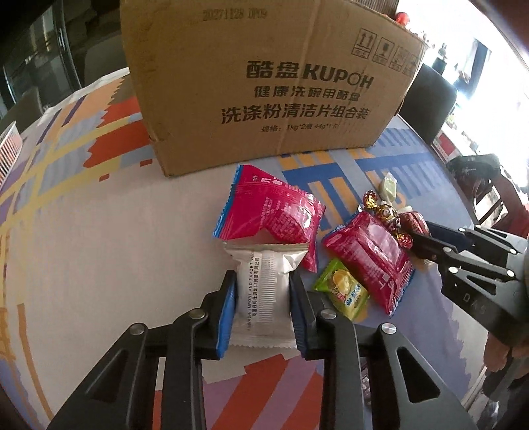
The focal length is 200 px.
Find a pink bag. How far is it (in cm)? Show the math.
Position in the image: (274, 212)
Edges: (227, 200), (317, 229)
Size in pixels = √((317 − 227)² + (229 − 200)²) = 95 px
Actual size ≈ 6.0 cm
Depth = focal length × actual size / size in pixels = 200 × 6.0 / 95 = 12.6 cm
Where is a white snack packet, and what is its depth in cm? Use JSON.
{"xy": [264, 311], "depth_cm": 10.0}
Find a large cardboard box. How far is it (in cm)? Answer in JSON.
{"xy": [264, 83], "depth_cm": 10.5}
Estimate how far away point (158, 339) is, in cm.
6.5
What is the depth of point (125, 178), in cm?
15.7
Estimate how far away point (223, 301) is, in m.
0.085
